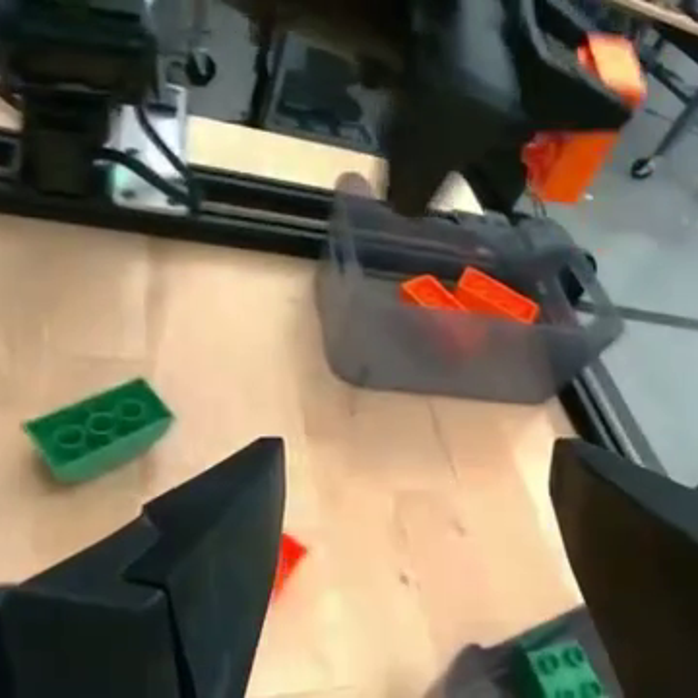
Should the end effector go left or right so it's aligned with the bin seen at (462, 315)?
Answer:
Right
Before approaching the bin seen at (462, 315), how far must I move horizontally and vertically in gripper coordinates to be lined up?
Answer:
0.049 m right / 0.057 m down
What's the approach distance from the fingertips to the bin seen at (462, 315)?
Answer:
0.268 m
